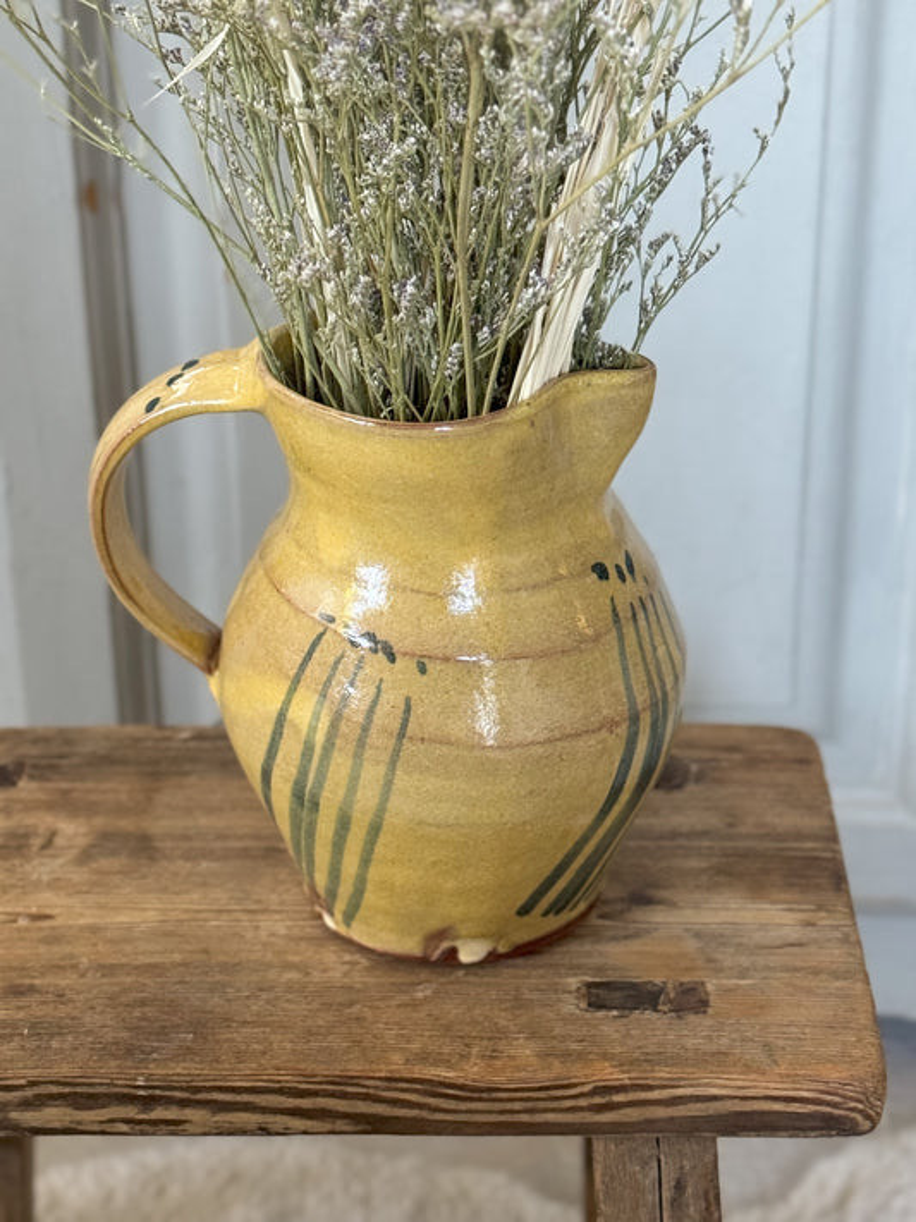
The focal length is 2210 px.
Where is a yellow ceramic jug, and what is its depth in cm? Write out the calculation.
Location: (432, 648)
Edge pixels: (256, 344), (561, 927)
Apparent size = √((561 − 256)² + (927 − 344)²) = 658 px
Actual size ≈ 24.9 cm
Distance from the camera = focal length × actual size / apparent size = 2210 × 24.9 / 658 = 83.6 cm
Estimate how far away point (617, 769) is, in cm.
85.1
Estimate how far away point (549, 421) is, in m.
0.811
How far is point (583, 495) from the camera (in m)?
0.844
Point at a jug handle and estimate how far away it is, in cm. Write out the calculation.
Location: (110, 504)
Edge pixels: (141, 621), (186, 363)
Apparent size = √((186 − 141)² + (621 − 363)²) = 262 px
Actual size ≈ 10.7 cm
Distance from the camera = focal length × actual size / apparent size = 2210 × 10.7 / 262 = 90.3 cm
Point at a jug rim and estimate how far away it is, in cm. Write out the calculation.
Location: (458, 423)
Edge pixels: (272, 396), (653, 378)
Apparent size = √((653 − 272)² + (396 − 378)²) = 381 px
Actual size ≈ 14.0 cm
Distance from the camera = focal length × actual size / apparent size = 2210 × 14.0 / 381 = 81.2 cm
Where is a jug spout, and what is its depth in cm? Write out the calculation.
Location: (598, 416)
Edge pixels: (578, 480), (635, 358)
Apparent size = √((635 − 578)² + (480 − 358)²) = 135 px
Actual size ≈ 5.0 cm
Distance from the camera = focal length × actual size / apparent size = 2210 × 5.0 / 135 = 81.9 cm
